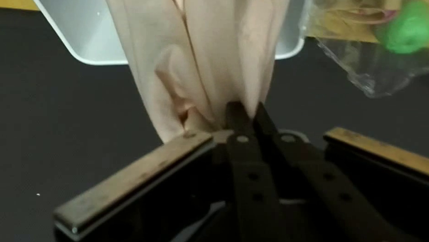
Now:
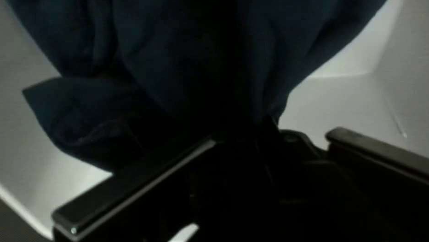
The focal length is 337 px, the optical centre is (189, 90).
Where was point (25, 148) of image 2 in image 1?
[65, 3]
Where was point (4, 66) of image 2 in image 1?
out of view
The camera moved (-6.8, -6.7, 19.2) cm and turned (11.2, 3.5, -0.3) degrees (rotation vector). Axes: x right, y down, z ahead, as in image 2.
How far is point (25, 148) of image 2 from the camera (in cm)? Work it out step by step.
Same point in image 1: (65, 3)
Lens distortion: small
With the camera's turn undone = (65, 3) rotated by (-11.2, -3.5, 0.3) degrees = (46, 69)
Parallax in y = 69 - 148 = -79 px
Pixels from centre = 69 - 90 = -21 px
Depth = (focal length * move down - pixels from centre * move ahead) / parallax = (337 * (-6.7) - (-21) * 19.2) / (-79) = (-2257.9 - (-403.2)) / (-79) = -1854.7 / (-79) = 23.5 cm
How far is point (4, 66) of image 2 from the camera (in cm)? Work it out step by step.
Same point in image 1: out of view, so can't triangulate
Depth by eye ~ 21.7 cm
